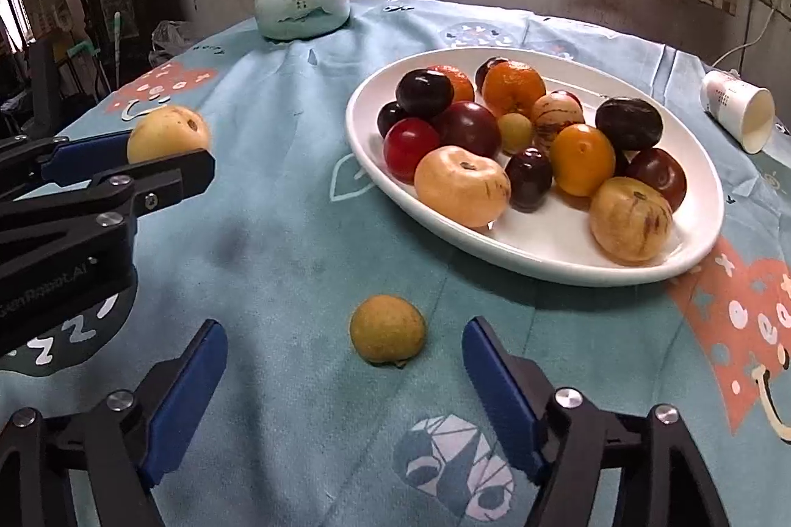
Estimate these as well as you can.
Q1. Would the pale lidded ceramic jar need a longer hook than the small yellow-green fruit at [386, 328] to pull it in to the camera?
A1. yes

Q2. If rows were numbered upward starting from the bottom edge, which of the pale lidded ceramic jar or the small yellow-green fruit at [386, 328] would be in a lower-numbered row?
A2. the small yellow-green fruit

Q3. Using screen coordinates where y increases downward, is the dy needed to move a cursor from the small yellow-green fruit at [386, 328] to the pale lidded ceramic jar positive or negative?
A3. negative

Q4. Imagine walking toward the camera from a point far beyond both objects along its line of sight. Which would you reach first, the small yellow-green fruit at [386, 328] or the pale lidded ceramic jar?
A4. the pale lidded ceramic jar

